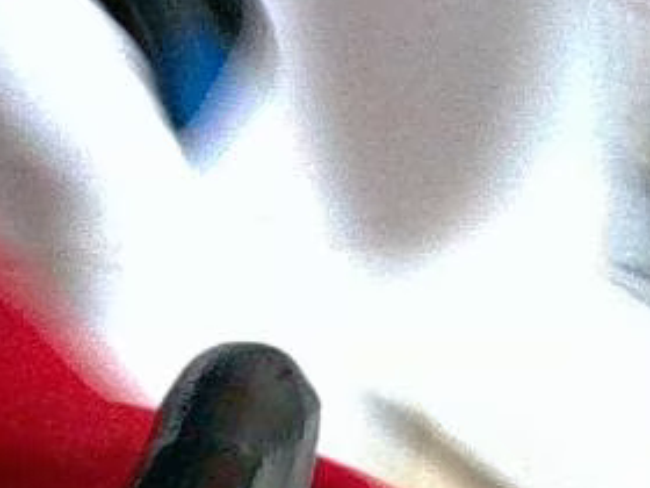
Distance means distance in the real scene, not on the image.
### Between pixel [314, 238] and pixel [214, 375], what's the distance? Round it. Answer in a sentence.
It comes to 24 cm.

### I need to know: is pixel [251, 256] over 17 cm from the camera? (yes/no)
Yes.

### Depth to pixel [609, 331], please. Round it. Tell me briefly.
Maybe 46 cm.

